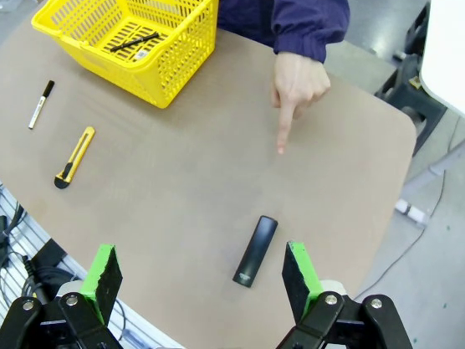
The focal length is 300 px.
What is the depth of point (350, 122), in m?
0.54
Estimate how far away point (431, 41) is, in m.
0.61
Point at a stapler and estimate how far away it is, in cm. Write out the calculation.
Position in the image: (256, 250)
Edges: (240, 285), (270, 217)
Apparent size = sqrt((270 - 240)^2 + (285 - 217)^2) = 74 px
Real size: about 11.4 cm
Depth = focal length * real size / apparent size = 300 * 11.4 / 74 = 46.2 cm
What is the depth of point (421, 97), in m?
1.06
